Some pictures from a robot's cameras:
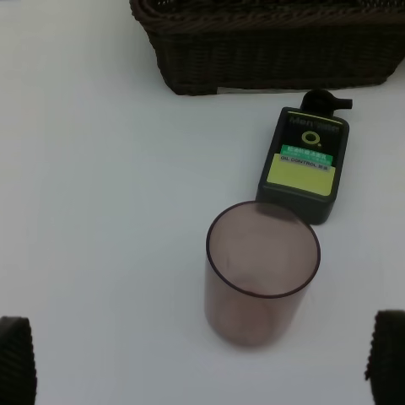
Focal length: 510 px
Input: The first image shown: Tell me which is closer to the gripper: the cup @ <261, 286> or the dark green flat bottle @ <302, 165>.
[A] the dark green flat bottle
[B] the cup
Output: B
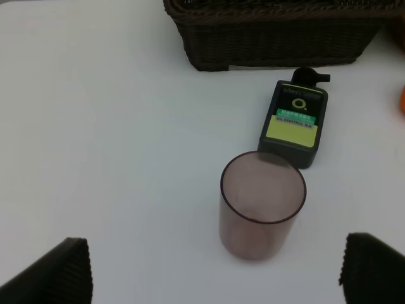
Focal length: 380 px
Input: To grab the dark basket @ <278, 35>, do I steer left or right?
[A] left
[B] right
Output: B
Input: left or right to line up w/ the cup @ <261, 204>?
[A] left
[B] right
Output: B
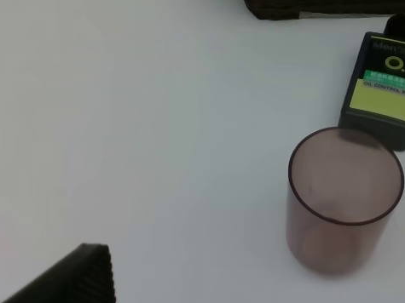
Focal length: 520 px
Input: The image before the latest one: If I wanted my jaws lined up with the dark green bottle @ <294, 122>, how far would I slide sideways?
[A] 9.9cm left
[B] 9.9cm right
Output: B
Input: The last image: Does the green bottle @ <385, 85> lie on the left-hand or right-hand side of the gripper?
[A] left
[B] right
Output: B
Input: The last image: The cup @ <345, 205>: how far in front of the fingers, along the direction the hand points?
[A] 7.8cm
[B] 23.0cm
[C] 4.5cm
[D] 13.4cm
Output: B
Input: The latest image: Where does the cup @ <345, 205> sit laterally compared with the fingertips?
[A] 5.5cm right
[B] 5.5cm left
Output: A
